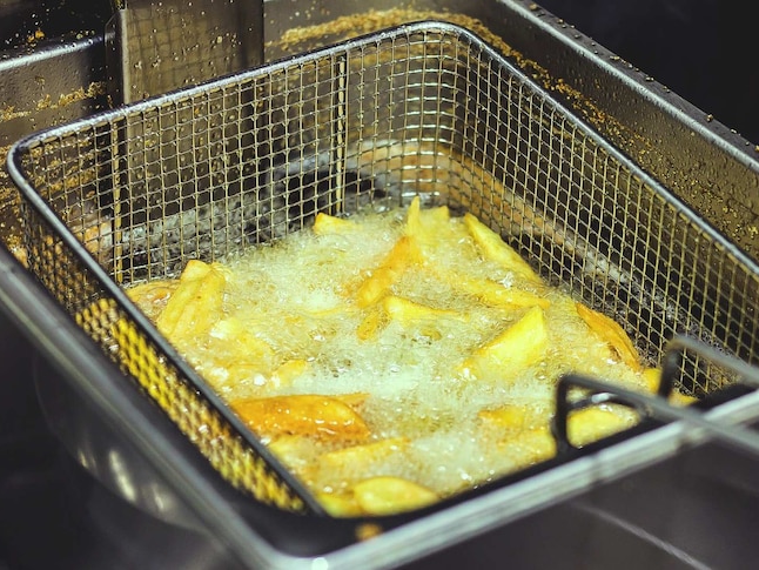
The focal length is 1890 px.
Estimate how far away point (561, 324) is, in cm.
66.5
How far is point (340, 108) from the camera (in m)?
0.698
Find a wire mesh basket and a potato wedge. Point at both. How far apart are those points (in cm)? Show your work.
Wire mesh basket: at (356, 163), depth ≈ 72.1 cm
Potato wedge: at (302, 417), depth ≈ 59.7 cm
Gap across the image ≈ 8.9 cm
Depth gap = 72.1 - 59.7 = 12.4 cm
Distance = √(gap across the image² + depth gap²) = √(8.9² + 12.4²) = 15.3 cm
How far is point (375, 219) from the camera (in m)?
0.721
